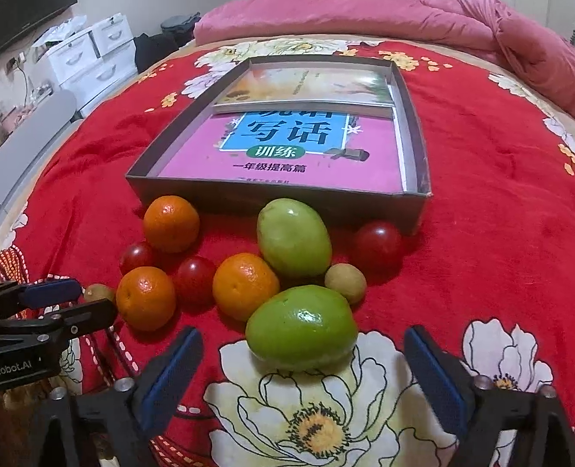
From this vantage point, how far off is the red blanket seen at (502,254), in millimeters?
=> Approx. 133 millimeters.
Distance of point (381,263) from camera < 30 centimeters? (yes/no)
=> Yes.
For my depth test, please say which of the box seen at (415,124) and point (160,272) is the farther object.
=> The box seen at (415,124).
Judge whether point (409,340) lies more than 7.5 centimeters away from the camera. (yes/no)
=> Yes.
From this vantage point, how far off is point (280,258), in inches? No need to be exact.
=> Approx. 6 inches.
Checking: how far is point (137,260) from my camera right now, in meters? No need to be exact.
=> Approx. 0.16 meters.
